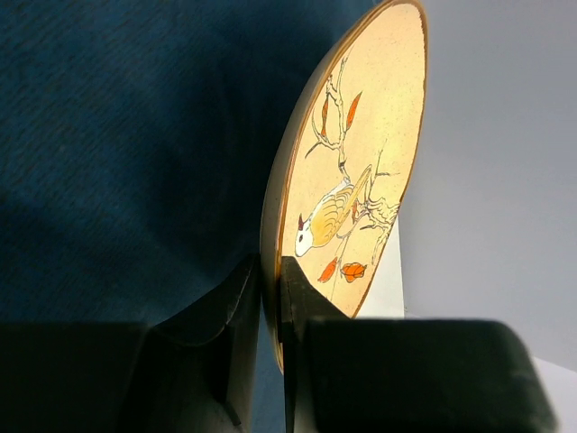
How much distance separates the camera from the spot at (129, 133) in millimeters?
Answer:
136
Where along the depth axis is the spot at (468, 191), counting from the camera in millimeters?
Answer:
517
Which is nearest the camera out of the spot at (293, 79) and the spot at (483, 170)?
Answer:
spot at (293, 79)
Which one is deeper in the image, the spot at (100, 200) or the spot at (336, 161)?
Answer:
spot at (336, 161)
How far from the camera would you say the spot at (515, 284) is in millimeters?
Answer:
653
